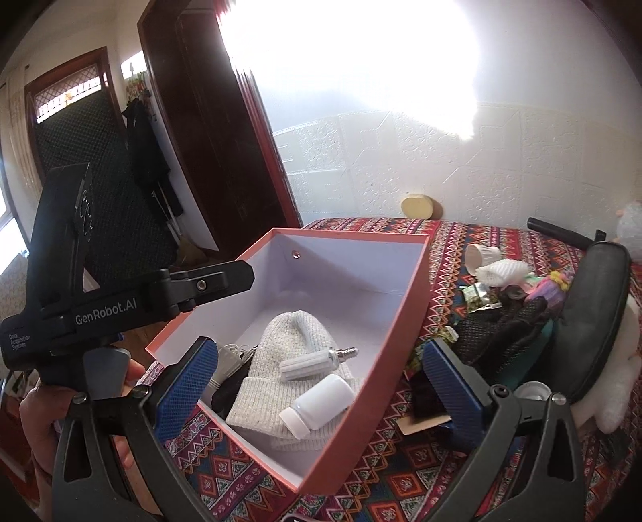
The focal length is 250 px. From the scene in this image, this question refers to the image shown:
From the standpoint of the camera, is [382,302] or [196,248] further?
[196,248]

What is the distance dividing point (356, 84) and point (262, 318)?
2.119 feet

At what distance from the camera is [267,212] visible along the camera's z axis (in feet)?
3.690

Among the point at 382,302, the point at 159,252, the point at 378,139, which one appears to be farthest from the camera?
the point at 159,252

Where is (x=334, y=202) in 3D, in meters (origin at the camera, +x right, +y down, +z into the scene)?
(0.064, -0.224, 0.852)

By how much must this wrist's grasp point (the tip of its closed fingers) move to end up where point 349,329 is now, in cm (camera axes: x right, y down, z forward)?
(5.1, 6.4, 25.1)

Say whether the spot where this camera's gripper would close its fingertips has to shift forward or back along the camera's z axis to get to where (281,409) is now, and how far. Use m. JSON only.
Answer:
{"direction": "forward", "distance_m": 0.115}

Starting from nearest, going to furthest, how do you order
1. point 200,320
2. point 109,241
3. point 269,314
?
point 200,320, point 269,314, point 109,241

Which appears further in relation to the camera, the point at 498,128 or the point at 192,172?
the point at 192,172

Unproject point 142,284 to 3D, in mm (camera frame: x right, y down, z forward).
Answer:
(-68, 7, 79)

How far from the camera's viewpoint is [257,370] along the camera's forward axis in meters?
0.297

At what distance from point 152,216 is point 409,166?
2.055 meters

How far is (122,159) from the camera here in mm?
1428

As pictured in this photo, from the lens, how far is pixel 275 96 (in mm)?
705

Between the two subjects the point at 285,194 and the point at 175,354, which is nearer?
the point at 175,354

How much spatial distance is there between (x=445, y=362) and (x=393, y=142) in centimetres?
65.6

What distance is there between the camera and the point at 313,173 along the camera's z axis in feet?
2.717

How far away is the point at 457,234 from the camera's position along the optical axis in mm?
497

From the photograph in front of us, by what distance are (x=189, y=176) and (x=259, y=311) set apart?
4.046 ft

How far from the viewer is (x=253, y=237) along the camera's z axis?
1.342m

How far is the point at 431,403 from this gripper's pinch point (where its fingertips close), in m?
0.184

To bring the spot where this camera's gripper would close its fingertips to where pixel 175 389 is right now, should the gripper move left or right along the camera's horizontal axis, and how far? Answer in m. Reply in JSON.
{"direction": "left", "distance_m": 0.057}

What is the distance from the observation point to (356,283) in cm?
44.3

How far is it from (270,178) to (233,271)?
0.907 metres

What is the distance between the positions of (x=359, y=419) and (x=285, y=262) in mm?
369

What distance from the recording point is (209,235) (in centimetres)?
166.7

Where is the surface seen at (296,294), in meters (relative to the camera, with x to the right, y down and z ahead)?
(-0.040, 0.056, 0.491)
